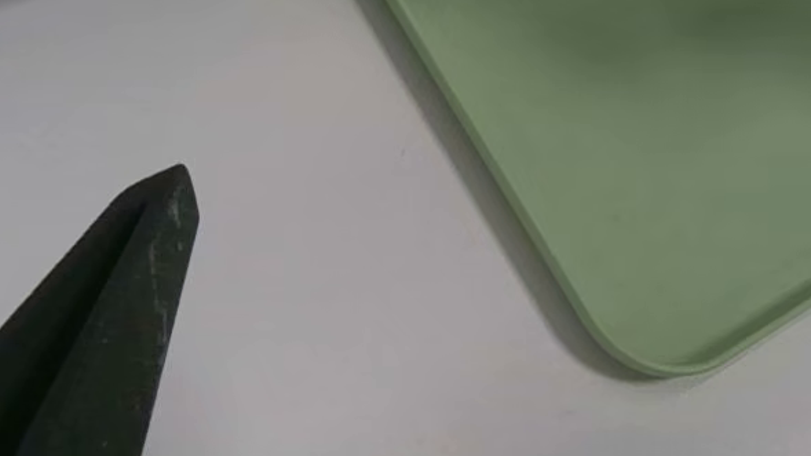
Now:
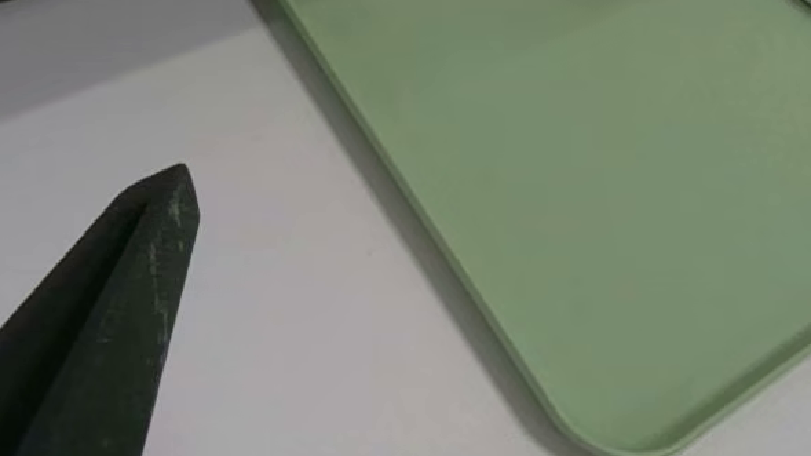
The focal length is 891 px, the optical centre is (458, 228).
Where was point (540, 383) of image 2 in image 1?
[579, 291]
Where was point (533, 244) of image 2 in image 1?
[575, 153]
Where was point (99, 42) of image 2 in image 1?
out of view
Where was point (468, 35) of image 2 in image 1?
out of view
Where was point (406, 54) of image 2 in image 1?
out of view
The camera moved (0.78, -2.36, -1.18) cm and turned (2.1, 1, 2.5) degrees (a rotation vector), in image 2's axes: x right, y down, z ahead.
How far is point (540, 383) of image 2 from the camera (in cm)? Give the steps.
Match in image 1: (579, 291)
Lens distortion: small
Corrected for the turn = (579, 291) rotated by (-2.1, -1, -2.5) degrees = (567, 319)
Disparity in y = 319 - 383 = -64 px
Pixels from centre = 319 - 228 = 91 px
Depth = (focal length * move down - pixels from centre * move ahead) / disparity = (891 * (-2.36) - 91 * (-1.18)) / (-64) = (-2102.76 - (-107.38)) / (-64) = -1995.38 / (-64) = 31.2 cm
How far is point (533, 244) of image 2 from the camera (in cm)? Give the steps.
Match in image 1: (575, 153)
Lens distortion: small
Corrected for the turn = (575, 153) rotated by (-2.1, -1, -2.5) degrees = (556, 181)
Disparity in y = 181 - 244 = -63 px
Pixels from centre = 181 - 228 = -47 px
Depth = (focal length * move down - pixels from centre * move ahead) / disparity = (891 * (-2.36) - (-47) * (-1.18)) / (-63) = (-2102.76 - 55.46) / (-63) = -2158.22 / (-63) = 34.3 cm
